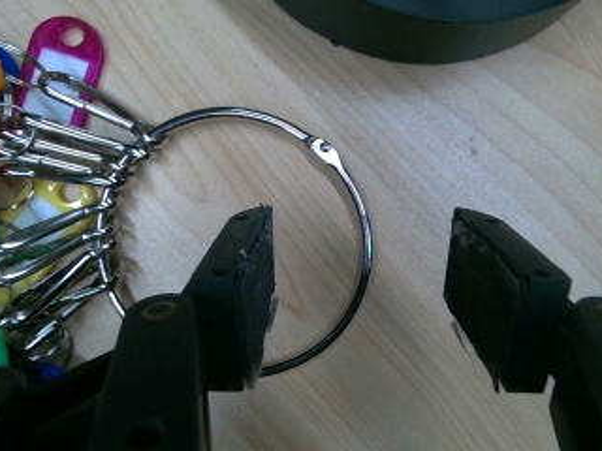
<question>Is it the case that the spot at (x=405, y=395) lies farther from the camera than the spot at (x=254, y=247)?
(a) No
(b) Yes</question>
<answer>(b)</answer>
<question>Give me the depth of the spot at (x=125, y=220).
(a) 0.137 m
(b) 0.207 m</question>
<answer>(a)</answer>
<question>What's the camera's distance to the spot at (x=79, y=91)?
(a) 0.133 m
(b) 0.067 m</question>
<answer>(a)</answer>
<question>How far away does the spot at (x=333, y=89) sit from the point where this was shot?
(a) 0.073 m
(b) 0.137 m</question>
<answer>(b)</answer>
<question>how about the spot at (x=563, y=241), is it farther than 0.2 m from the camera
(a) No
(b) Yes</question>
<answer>(a)</answer>
